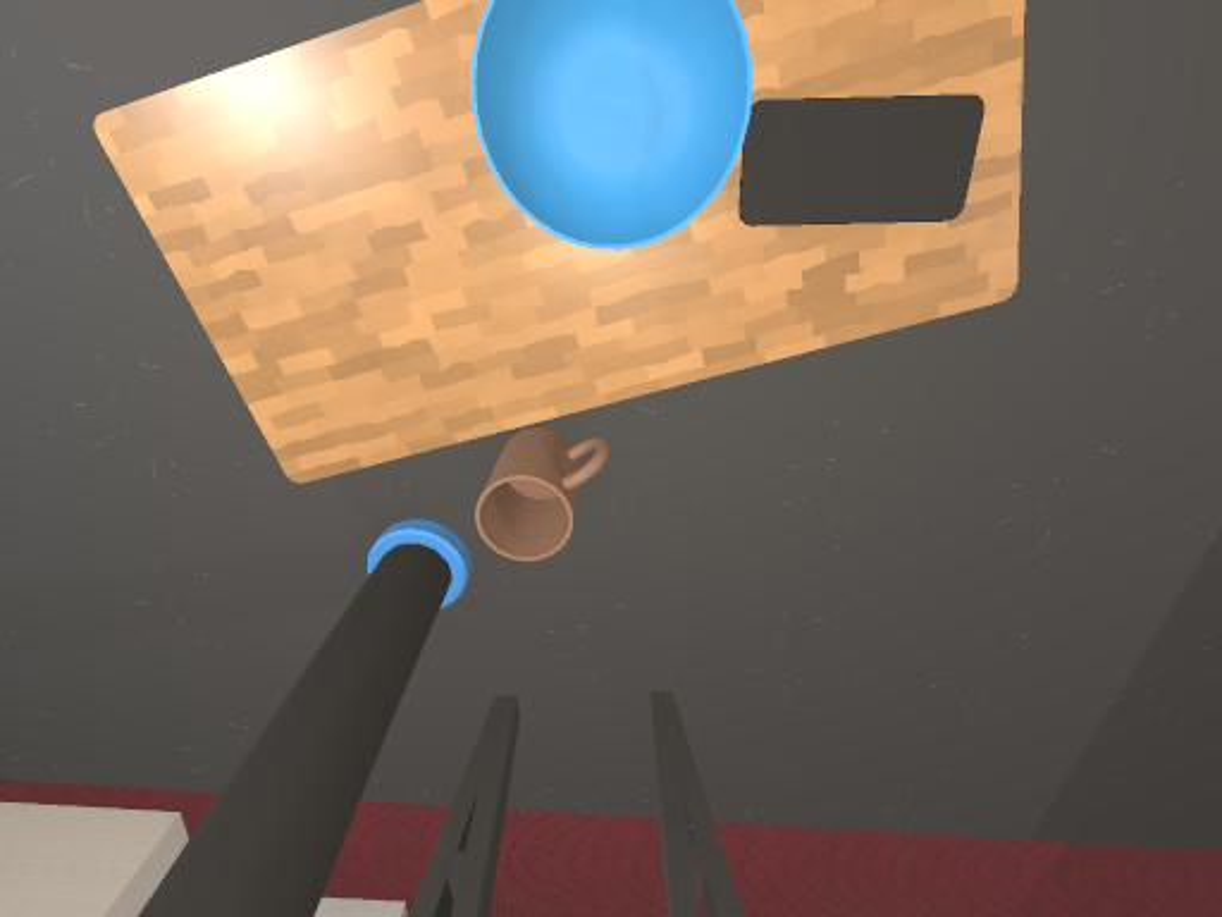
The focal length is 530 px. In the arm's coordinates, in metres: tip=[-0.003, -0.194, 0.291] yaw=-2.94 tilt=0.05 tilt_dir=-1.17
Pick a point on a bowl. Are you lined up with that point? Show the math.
Bowl: pixel (612, 111)
Going straight down, the gripper lands at: (603, 344)
Offset right in the image ≈ 0.010 m
Offset up in the image ≈ 0.157 m
Image right, in the arm's axes = (cos(yaw), sin(yaw)) = (cos(-2.94), sin(-2.94)) = (-0.980, -0.200)
Image up, in the arm's axes = (-sin(yaw), cos(yaw)) = (0.200, -0.980)
Move = offset right × image right + offset up × image up = 0.010 × (-0.980, -0.200) + 0.157 × (0.200, -0.980) = (0.022, -0.156) m
Goal = tip + move = (-0.003, -0.194) + (0.022, -0.156) = (0.019, -0.350) m
Distance to move = √(0.022² + (-0.156)²) = 0.158 m
Lined up (within 0.02 m)? 0.158 ≥ 0.02, so no
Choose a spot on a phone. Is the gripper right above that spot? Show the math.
Phone: pixel (858, 158)
Going straight down, the gripper lands at: (603, 344)
Offset right in the image ≈ 0.179 m
Offset up in the image ≈ 0.125 m
Image right, in the arm's axes = (cos(yaw), sin(yaw)) = (cos(-2.94), sin(-2.94)) = (-0.980, -0.200)
Image up, in the arm's axes = (-sin(yaw), cos(yaw)) = (0.200, -0.980)
Move = offset right × image right + offset up × image up = 0.179 × (-0.980, -0.200) + 0.125 × (0.200, -0.980) = (-0.150, -0.158) m
Goal = tip + move = (-0.003, -0.194) + (-0.150, -0.158) = (-0.153, -0.352) m
Distance to move = √((-0.150)² + (-0.158)²) = 0.218 m
Lined up (within 0.02 m)? 0.218 ≥ 0.02, so no
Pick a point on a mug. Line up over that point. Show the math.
Mug: pixel (528, 505)
Going straight down, the gripper lands at: (603, 344)
Offset right in the image ≈ -0.069 m
Offset up in the image ≈ -0.133 m
Image right, in the arm's axes = (cos(yaw), sin(yaw)) = (cos(-2.94), sin(-2.94)) = (-0.980, -0.200)
Image up, in the arm's axes = (-sin(yaw), cos(yaw)) = (0.200, -0.980)
Move = offset right × image right + offset up × image up = -0.069 × (-0.980, -0.200) + (-0.133) × (0.200, -0.980) = (0.041, 0.144) m
Goal = tip + move = (-0.003, -0.194) + (0.041, 0.144) = (0.038, -0.050) m
Distance to move = √(0.041² + 0.144²) = 0.150 m
Lined up to begin with (within 0.02 m)? 0.150 ≥ 0.02, so no
